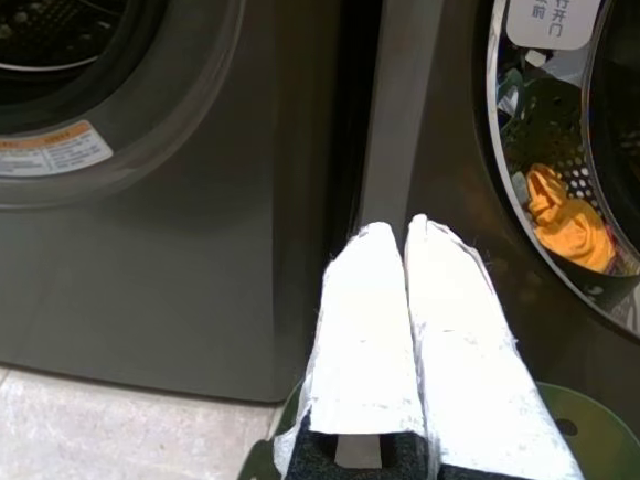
**Question:** How far should the jaws open to grab the yellow garment seen at 573,233, in millimetres?
**Answer:** 44

**Question:** Compute the depth of the yellow garment seen at 573,233 in camera coordinates. Answer in millimetres.
**Answer:** 521

